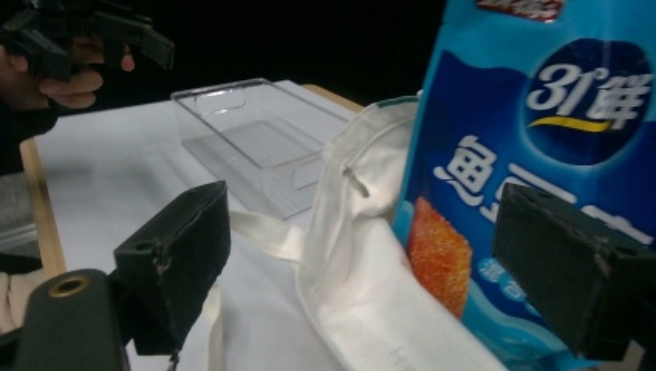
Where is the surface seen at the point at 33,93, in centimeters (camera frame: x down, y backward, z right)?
(-9.0, -32.6, -28.7)

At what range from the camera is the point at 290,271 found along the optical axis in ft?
1.055

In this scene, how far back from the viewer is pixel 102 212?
14.86 inches

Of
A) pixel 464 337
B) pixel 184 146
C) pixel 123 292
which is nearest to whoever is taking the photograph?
pixel 123 292

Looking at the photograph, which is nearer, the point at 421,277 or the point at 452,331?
the point at 452,331

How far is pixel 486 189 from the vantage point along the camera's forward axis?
0.201 m

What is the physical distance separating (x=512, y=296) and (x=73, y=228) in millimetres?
411

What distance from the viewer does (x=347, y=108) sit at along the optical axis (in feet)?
2.246

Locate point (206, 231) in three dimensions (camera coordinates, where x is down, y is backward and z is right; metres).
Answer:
(0.011, -0.078, -0.028)

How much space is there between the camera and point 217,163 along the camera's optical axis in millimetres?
429

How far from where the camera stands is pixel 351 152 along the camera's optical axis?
0.313m

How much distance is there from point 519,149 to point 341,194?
136 mm

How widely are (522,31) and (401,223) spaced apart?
0.532ft

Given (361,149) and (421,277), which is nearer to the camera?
(421,277)

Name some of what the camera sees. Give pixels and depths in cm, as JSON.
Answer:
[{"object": "packet", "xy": [542, 155], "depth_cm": 17.8}, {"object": "tray", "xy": [256, 146], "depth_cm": 52.9}]

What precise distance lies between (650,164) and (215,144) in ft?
1.242

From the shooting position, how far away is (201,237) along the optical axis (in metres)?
0.076

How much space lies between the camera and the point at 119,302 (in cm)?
6.0
